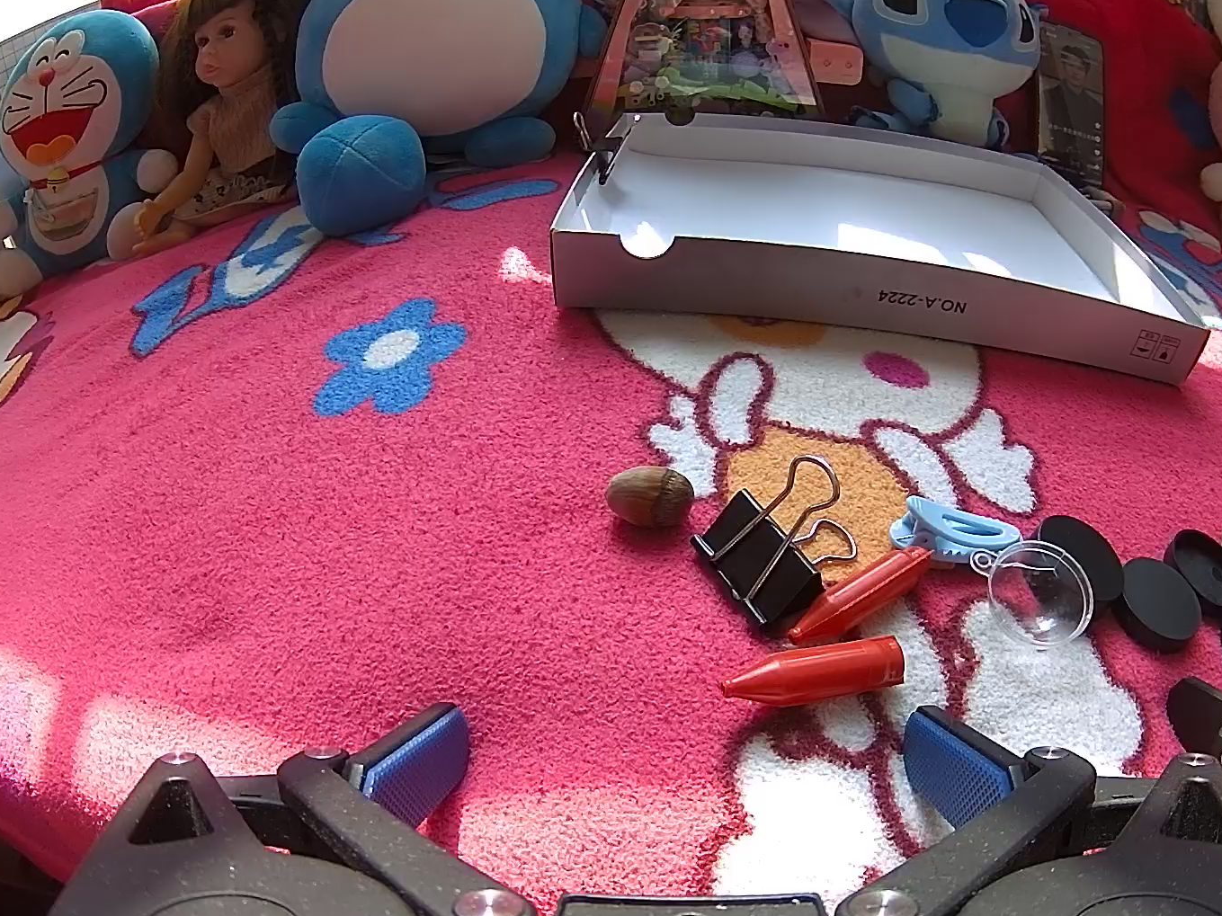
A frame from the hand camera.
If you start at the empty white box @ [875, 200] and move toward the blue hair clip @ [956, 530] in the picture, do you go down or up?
Down
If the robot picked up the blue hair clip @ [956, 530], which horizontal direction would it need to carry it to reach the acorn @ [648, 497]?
Left
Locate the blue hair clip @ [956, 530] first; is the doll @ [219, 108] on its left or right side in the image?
Left
